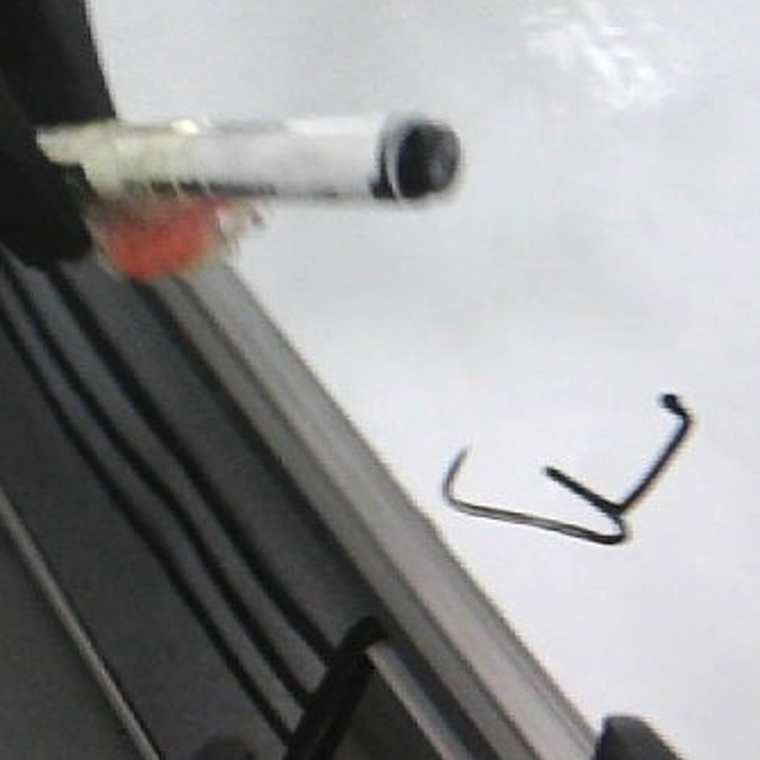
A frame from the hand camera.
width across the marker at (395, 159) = 1.2 centimeters
